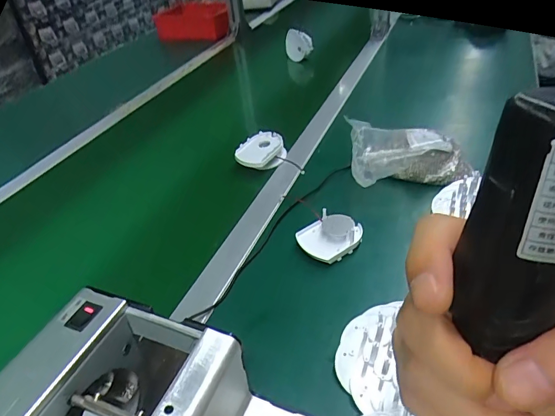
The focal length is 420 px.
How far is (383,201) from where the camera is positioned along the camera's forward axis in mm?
591

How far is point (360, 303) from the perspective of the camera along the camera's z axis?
44.5 cm

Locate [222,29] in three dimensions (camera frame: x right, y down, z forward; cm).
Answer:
(-17.1, -55.8, 131.2)

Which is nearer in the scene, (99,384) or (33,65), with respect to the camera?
(99,384)

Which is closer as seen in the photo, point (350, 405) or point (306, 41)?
point (350, 405)

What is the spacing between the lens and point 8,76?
2.053 m

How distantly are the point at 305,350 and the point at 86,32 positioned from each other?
2.617 meters

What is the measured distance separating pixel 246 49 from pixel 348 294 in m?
1.124

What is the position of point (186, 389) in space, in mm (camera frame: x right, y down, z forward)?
(-50, 99, 229)

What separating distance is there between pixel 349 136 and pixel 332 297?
1.055 ft

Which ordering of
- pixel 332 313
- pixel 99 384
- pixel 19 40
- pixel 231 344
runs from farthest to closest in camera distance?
1. pixel 19 40
2. pixel 332 313
3. pixel 99 384
4. pixel 231 344

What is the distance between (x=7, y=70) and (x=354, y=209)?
216.9 centimetres

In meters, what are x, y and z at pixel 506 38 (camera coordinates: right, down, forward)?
(0.522, -0.387, 0.957)

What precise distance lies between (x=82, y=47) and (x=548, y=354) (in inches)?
111.87

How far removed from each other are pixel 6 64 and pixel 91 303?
7.381ft

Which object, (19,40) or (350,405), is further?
(19,40)

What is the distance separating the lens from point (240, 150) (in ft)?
2.285

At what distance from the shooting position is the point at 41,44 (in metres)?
2.263

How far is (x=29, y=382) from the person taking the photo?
237mm

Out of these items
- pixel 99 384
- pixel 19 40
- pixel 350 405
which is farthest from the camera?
pixel 19 40

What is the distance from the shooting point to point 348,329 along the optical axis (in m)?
0.410

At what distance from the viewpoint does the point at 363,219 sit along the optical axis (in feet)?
1.824

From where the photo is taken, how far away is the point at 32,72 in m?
2.221
